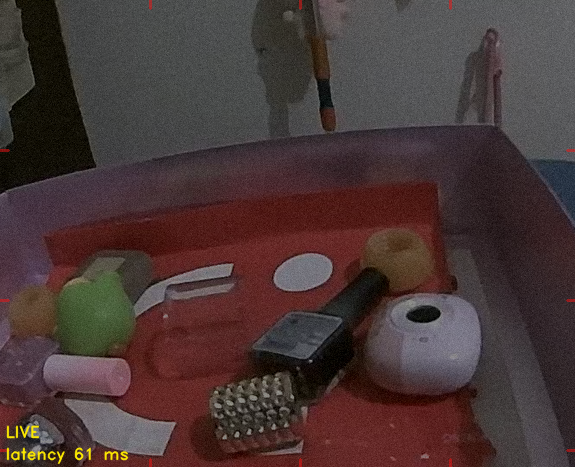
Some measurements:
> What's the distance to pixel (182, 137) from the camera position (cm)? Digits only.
139.7
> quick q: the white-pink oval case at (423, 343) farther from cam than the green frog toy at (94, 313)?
no
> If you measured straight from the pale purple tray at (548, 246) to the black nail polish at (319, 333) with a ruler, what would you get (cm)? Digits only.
9.6
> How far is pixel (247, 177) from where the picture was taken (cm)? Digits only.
30.2
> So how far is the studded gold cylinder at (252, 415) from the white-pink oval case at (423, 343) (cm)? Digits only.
6.6
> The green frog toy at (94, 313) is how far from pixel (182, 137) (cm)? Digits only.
121.2
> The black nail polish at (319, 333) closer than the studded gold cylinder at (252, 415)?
no
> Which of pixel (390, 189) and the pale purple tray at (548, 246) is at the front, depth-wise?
pale purple tray at (548, 246)
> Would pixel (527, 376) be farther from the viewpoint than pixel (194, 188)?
no
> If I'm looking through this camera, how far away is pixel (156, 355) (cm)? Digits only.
24.9
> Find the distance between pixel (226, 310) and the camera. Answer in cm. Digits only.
27.1
